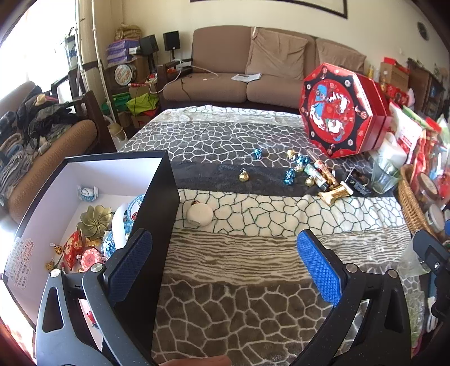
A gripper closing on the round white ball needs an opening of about 5.0 cm.
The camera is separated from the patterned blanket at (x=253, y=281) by 22.2 cm.
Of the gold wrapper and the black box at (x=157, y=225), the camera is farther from the gold wrapper.
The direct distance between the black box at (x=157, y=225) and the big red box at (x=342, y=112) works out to 46.6 cm.
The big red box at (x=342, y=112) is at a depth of 33.3 cm.
